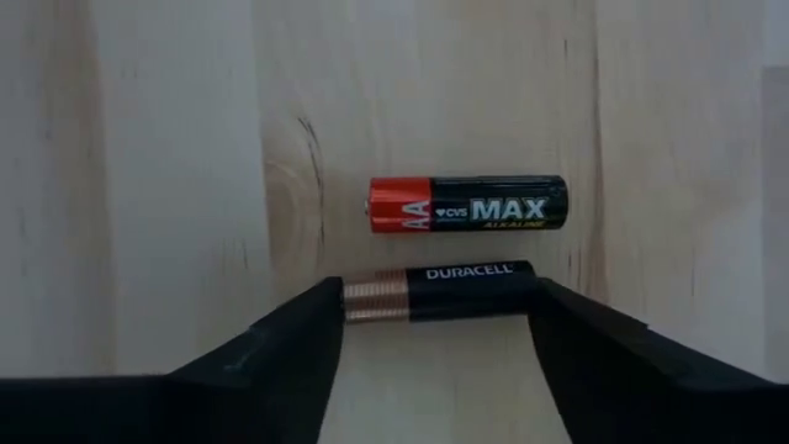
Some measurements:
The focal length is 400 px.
<question>Report the depth value at the red-and-black AA battery seen at [491, 202].</question>
<answer>3.8 inches.</answer>
<question>To grasp the red-and-black AA battery seen at [491, 202], what opening width is needed?</question>
<answer>0.5 inches.</answer>
<question>How much does the red-and-black AA battery seen at [491, 202] measure along its longest side?</question>
<answer>1.9 inches.</answer>
